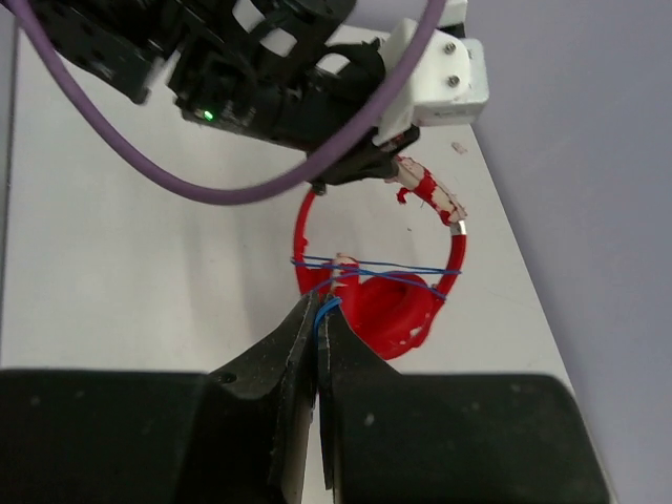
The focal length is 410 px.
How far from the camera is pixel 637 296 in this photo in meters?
0.525

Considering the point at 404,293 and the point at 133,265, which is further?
the point at 133,265

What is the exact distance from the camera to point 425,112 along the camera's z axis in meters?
0.233

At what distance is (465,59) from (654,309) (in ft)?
1.540

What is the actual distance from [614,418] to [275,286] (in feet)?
1.633

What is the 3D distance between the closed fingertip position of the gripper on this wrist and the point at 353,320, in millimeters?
215

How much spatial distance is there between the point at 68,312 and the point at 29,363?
56mm

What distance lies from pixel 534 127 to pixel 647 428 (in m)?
0.455

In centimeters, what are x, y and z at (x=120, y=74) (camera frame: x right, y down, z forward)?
(-11.4, -9.7, 21.5)

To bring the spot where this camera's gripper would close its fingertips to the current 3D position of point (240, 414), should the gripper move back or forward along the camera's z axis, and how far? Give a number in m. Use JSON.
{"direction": "back", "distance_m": 0.107}

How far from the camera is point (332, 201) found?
0.583m

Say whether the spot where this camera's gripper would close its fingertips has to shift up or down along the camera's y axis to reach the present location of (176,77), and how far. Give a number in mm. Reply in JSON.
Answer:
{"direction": "up", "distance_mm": 119}

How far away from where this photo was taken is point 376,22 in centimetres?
79.4

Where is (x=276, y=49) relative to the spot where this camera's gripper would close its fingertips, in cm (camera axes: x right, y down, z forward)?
(-2.4, -12.1, 5.6)

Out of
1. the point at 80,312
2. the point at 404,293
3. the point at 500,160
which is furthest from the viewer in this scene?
the point at 500,160

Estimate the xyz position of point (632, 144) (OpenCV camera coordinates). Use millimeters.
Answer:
(377, -145, 518)

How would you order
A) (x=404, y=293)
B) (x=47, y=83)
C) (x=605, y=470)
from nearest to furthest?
(x=404, y=293)
(x=47, y=83)
(x=605, y=470)

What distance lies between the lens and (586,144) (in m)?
0.574

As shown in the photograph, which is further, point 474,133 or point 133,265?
point 474,133

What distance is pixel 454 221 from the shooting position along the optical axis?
1.234ft

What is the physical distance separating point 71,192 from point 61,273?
0.097m

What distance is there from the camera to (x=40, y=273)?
1.370 feet

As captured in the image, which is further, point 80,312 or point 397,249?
point 397,249

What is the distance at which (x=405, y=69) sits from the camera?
0.204 metres

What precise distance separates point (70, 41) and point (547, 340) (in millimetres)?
664

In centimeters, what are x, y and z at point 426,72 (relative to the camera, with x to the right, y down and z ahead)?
(4.9, -10.1, 22.2)

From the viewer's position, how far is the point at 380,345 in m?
0.360
